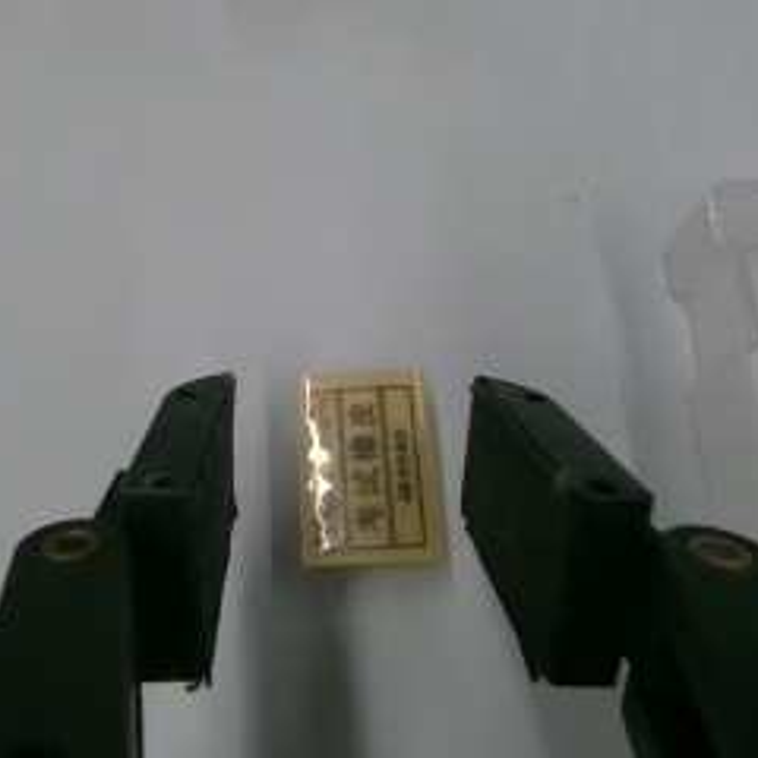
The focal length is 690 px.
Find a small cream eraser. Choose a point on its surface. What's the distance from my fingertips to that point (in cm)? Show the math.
Where the fingertips would meet: pixel (337, 418), depth ≈ 11.2 cm
Small cream eraser: pixel (364, 450), depth ≈ 11.6 cm
Forward = object depth - fingertip depth = 11.6 - 11.2 = 0.4 cm
Right of the fingertips ≈ 0.5 cm
Down from the fingertips ≈ 0.6 cm
Total distance = √(forward² + right² + down²) = √(0.4² + 0.5² + 0.6²) = 0.9 cm
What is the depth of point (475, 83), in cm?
15.4
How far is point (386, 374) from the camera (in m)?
0.120
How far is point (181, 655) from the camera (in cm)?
7.7
